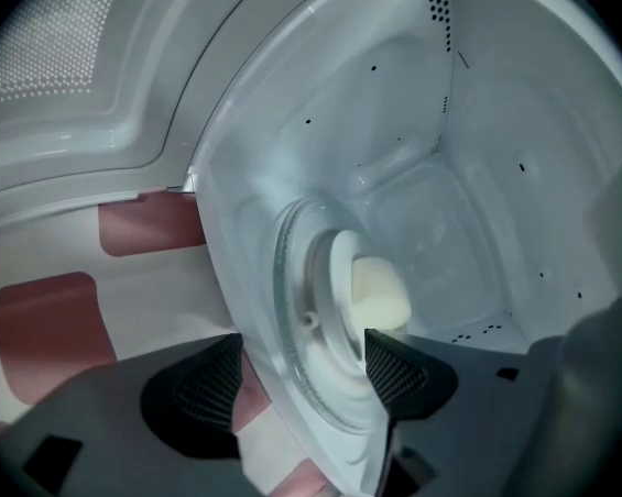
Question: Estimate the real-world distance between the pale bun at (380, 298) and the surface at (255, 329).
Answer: 0.100 meters

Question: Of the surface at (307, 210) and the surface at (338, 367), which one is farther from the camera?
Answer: the surface at (307, 210)

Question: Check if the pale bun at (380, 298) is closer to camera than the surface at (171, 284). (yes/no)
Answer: no

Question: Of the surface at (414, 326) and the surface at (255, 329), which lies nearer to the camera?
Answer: the surface at (255, 329)

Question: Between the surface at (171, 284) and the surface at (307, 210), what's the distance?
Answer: 0.124 meters

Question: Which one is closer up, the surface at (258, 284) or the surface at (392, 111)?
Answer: the surface at (258, 284)

